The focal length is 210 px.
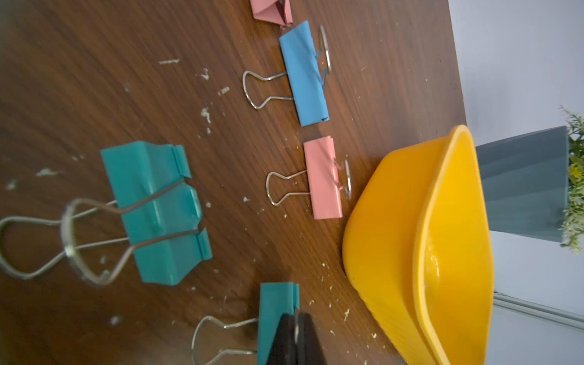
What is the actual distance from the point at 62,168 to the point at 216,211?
2.29 inches

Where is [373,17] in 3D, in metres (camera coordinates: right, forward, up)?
(0.079, 0.215, 0.149)

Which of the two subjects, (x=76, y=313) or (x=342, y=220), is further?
(x=342, y=220)

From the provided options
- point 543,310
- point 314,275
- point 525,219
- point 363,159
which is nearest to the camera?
point 314,275

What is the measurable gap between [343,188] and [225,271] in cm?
11.0

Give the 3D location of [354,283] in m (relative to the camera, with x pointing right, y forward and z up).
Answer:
(0.049, 0.161, -0.074)

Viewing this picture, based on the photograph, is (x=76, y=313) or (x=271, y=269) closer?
(x=76, y=313)

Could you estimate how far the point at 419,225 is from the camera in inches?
4.72

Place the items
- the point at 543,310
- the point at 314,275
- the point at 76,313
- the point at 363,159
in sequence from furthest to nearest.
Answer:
the point at 543,310 → the point at 363,159 → the point at 314,275 → the point at 76,313

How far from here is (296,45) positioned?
13.2 centimetres

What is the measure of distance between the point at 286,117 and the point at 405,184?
96 mm

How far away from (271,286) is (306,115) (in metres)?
0.10

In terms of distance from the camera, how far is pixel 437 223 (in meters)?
0.26

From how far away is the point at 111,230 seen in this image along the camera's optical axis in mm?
85

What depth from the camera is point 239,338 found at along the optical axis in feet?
0.38

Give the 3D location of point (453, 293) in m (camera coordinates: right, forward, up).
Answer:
(0.222, 0.280, -0.143)

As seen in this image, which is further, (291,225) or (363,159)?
(363,159)

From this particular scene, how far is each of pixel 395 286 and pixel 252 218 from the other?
9.7 cm

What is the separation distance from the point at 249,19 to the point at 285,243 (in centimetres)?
12.8

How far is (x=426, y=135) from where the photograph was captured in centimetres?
30.3

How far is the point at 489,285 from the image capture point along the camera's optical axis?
0.26 metres

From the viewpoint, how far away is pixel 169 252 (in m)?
0.09

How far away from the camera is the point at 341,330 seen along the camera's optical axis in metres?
0.17
